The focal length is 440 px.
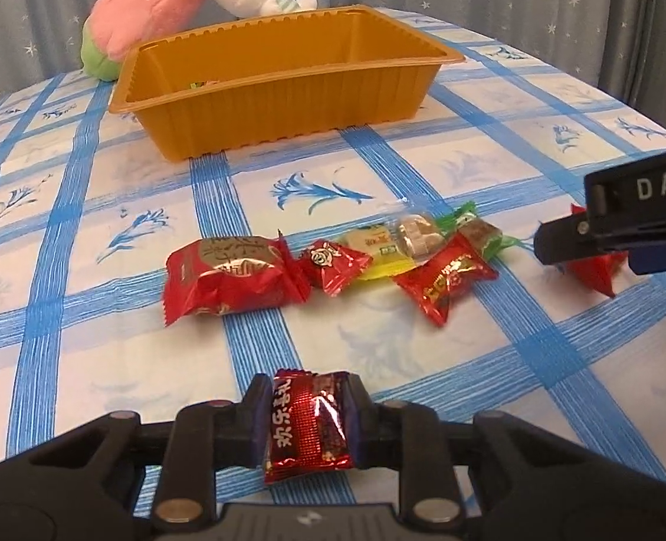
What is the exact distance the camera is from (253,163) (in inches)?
12.33

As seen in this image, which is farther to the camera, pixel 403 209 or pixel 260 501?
pixel 403 209

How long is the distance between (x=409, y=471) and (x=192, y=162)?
0.992ft

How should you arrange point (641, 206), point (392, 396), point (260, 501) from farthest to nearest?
point (392, 396) → point (260, 501) → point (641, 206)

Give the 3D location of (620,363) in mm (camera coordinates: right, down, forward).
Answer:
(136, 43, 172)

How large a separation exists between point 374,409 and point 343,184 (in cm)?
20.3

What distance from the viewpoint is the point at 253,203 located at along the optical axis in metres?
0.28

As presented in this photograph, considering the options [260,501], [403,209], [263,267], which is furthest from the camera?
[403,209]

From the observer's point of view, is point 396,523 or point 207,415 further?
point 207,415

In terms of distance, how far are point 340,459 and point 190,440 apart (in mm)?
64

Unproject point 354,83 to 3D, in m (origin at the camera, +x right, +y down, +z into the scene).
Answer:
(0.017, -0.140, 0.309)

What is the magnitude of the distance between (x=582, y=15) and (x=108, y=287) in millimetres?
1302

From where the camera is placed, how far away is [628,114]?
0.38 metres

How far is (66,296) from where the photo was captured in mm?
218

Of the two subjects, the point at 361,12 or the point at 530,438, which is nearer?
the point at 530,438

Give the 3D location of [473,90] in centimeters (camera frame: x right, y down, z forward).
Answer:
(14.7, -18.6, 41.4)

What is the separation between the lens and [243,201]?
0.28 meters

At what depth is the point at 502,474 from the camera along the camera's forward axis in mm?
70

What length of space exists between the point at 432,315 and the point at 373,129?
20.4cm

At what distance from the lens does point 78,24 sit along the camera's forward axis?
0.63 m

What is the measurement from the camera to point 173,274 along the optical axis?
0.656 feet

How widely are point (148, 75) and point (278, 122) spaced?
0.17m

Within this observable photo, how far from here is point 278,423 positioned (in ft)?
0.44
